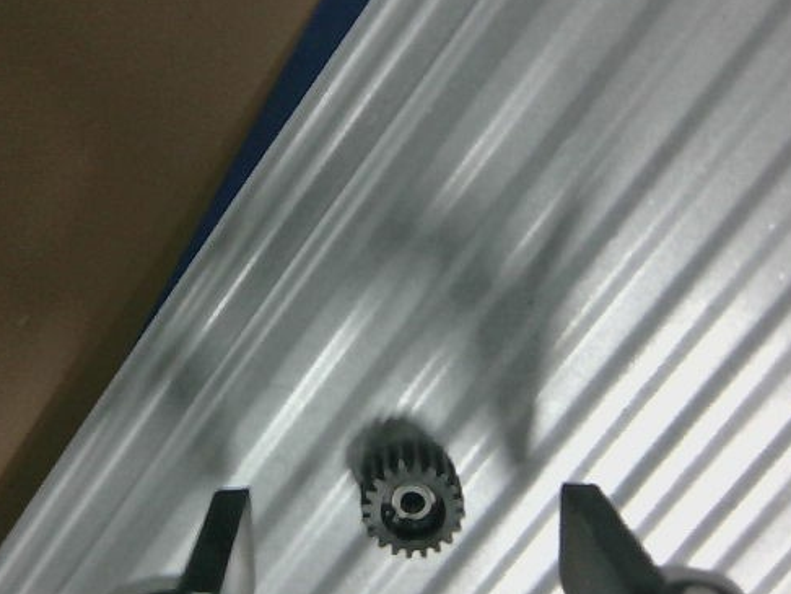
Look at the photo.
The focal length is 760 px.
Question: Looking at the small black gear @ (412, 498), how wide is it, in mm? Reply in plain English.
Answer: Somewhere near 20 mm.

